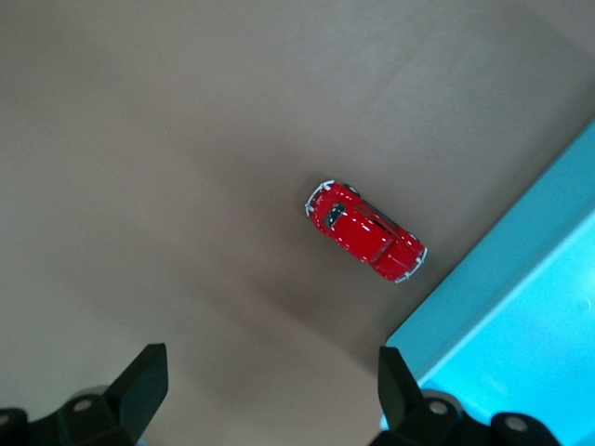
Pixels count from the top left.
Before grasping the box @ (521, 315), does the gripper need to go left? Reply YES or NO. NO
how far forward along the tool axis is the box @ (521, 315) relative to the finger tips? 16.8 centimetres
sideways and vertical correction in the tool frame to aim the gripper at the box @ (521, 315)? 22.2 centimetres right, 4.7 centimetres down
